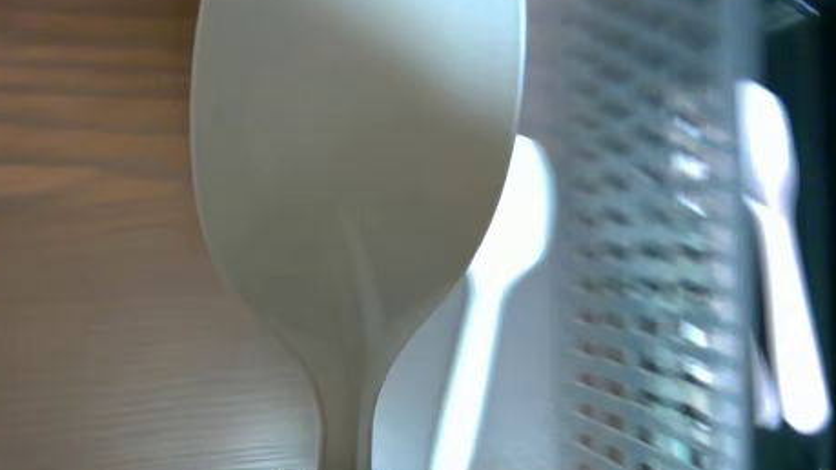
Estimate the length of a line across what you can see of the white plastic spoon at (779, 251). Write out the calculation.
Actual span: about 16.4 cm
Endpoints: (756, 84), (804, 432)
Span in the image = sqrt((804 - 756)^2 + (432 - 84)^2) = 351 px
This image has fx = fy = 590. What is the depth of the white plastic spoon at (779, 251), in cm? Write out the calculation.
Depth = focal length * actual span / span in the image = 590 * 16.4 / 351 = 27.6 cm
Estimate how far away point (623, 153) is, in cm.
24.3
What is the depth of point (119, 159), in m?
0.24
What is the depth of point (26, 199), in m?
0.23
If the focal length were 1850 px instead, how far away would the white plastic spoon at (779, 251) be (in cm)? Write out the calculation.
Depth = focal length * actual span / span in the image = 1850 * 16.4 / 351 = 86.4 cm
